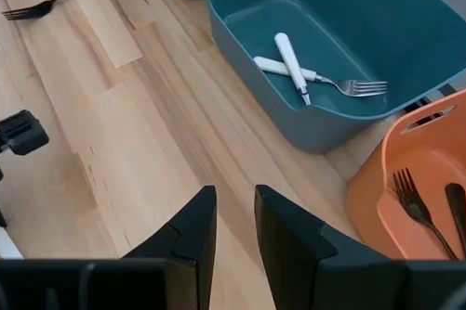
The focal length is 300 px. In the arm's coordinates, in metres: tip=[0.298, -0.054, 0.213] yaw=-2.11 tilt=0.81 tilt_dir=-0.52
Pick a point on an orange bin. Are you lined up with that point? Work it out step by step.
Orange bin: at (452, 148)
Where the gripper would land, going straight down: (223, 257)
Gap right in the image ~ 0.263 m
Gap up in the image ~ 0.116 m
Image right, in the arm's axes = (cos(yaw), sin(yaw)) = (cos(-2.11), sin(-2.11)) = (-0.513, -0.858)
Image up, in the arm's axes = (-sin(yaw), cos(yaw)) = (0.858, -0.513)
Move = gap right * image right + gap up * image up = 0.263 * (-0.513, -0.858) + 0.116 * (0.858, -0.513) = (-0.035, -0.285) m
New position = tip + move = (0.298, -0.054) + (-0.035, -0.285) = (0.263, -0.339) m
Length of the move = sqrt((-0.035)**2 + (-0.285)**2) = 0.287 m
Lined up (within 0.02 m)? 0.287 >= 0.02, so no
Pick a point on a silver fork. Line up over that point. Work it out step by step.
Silver fork: at (357, 88)
Where the gripper would land, going straight down: (223, 257)
Gap right in the image ~ 0.176 m
Gap up in the image ~ 0.207 m
Image right, in the arm's axes = (cos(yaw), sin(yaw)) = (cos(-2.11), sin(-2.11)) = (-0.513, -0.858)
Image up, in the arm's axes = (-sin(yaw), cos(yaw)) = (0.858, -0.513)
Move = gap right * image right + gap up * image up = 0.176 * (-0.513, -0.858) + 0.207 * (0.858, -0.513) = (0.087, -0.257) m
New position = tip + move = (0.298, -0.054) + (0.087, -0.257) = (0.385, -0.311) m
Length of the move = sqrt(0.087**2 + (-0.257)**2) = 0.271 m
Lined up already (within 0.02 m)? 0.271 >= 0.02, so no
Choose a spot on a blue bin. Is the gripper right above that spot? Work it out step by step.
Blue bin: at (372, 28)
Where the gripper would land, going straight down: (223, 257)
Gap right in the image ~ 0.186 m
Gap up in the image ~ 0.263 m
Image right, in the arm's axes = (cos(yaw), sin(yaw)) = (cos(-2.11), sin(-2.11)) = (-0.513, -0.858)
Image up, in the arm's axes = (-sin(yaw), cos(yaw)) = (0.858, -0.513)
Move = gap right * image right + gap up * image up = 0.186 * (-0.513, -0.858) + 0.263 * (0.858, -0.513) = (0.130, -0.295) m
New position = tip + move = (0.298, -0.054) + (0.130, -0.295) = (0.428, -0.349) m
Length of the move = sqrt(0.130**2 + (-0.295)**2) = 0.322 m
Lined up (within 0.02 m)? 0.322 >= 0.02, so no
